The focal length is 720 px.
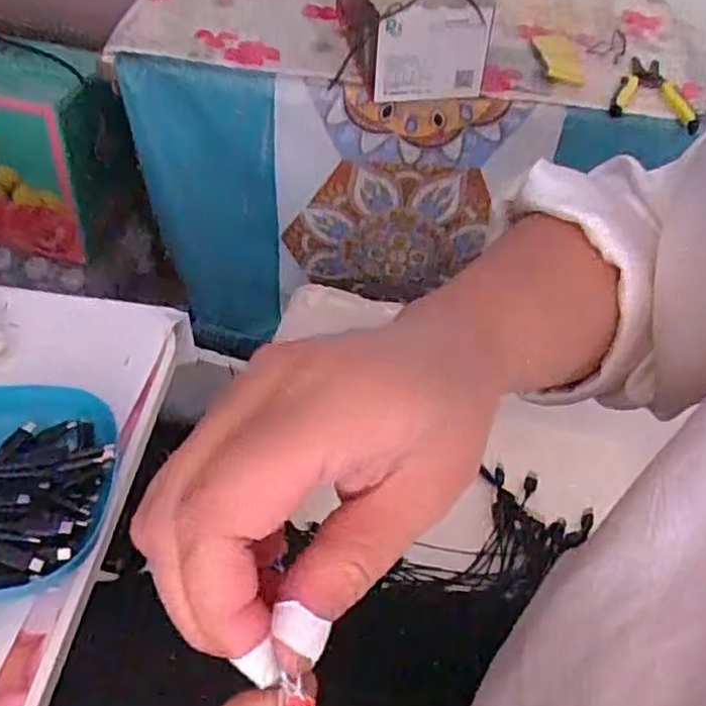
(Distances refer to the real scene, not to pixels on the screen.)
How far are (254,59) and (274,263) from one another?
260 millimetres

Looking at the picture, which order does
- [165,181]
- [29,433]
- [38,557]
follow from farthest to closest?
[165,181] → [29,433] → [38,557]

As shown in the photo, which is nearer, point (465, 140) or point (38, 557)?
point (38, 557)

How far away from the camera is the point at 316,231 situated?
36.70 inches

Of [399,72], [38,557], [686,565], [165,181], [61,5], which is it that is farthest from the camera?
[61,5]

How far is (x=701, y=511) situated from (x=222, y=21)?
2.666ft

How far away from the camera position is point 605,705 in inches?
9.32

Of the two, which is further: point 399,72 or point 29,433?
point 399,72

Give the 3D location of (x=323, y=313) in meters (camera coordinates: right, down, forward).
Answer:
(-0.036, -0.048, 0.881)

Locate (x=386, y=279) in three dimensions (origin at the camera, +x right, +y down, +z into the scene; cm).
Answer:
(4.5, -10.0, 98.1)

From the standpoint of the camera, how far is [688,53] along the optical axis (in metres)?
0.913

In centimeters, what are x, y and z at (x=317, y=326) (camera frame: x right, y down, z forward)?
(-4.3, -3.2, 87.8)

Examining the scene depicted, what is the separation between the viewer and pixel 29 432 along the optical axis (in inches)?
17.36

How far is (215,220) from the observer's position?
3.041ft

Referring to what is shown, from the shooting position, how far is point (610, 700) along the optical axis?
23.6 centimetres

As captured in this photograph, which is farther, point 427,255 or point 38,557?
point 427,255

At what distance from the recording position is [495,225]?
1.237ft

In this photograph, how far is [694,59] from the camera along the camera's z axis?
914 millimetres

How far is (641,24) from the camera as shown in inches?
37.98

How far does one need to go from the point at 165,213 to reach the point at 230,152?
0.132 metres

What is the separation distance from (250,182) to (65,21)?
433 mm

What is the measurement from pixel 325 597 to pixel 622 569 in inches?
5.01

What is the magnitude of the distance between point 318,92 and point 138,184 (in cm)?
26.0
